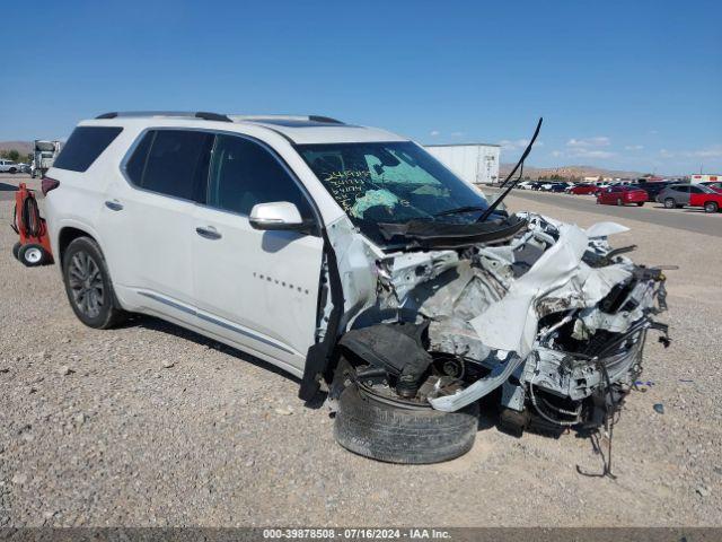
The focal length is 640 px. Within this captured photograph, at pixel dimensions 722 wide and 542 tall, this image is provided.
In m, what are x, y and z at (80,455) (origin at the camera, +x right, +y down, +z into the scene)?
(-1.59, 1.04, 3.62)

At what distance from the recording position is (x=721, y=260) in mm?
12445

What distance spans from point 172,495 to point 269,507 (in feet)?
1.69

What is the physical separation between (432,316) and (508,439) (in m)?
0.95

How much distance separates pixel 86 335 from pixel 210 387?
68.7 inches

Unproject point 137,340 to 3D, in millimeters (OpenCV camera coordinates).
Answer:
(-1944, 602, 5543)

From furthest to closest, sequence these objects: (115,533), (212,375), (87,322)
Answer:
(87,322) > (212,375) > (115,533)

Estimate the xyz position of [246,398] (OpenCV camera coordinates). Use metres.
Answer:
(-0.79, 0.88, 4.43)

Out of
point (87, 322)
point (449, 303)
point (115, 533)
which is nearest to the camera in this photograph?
point (115, 533)

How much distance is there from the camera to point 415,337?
3.66 m

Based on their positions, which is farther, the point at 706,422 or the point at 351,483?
the point at 706,422

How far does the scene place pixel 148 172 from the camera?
5.08 m

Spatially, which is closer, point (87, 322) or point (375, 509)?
point (375, 509)

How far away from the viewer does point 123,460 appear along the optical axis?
3588 millimetres

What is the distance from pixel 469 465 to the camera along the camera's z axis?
3662 millimetres

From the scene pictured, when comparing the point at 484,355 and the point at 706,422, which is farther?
the point at 706,422

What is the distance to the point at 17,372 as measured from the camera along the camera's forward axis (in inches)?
189

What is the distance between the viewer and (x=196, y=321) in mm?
4711

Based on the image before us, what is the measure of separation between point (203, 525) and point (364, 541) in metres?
0.77

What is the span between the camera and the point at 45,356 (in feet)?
16.8

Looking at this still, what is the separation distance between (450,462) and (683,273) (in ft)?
27.9

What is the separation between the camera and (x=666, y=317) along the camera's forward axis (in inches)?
278

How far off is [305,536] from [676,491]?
201cm
